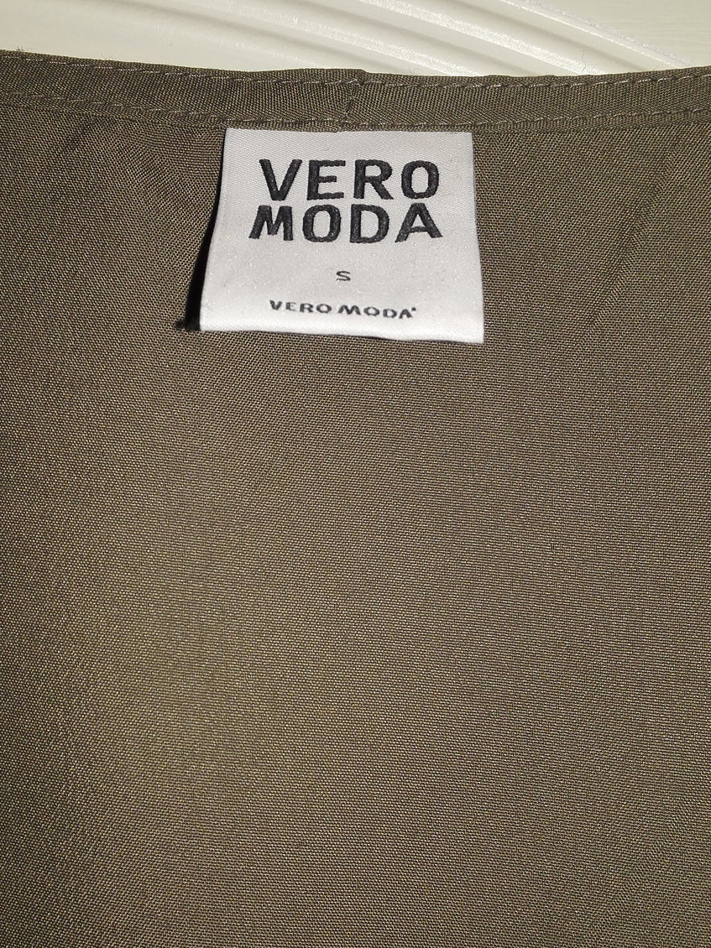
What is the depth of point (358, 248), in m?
0.175
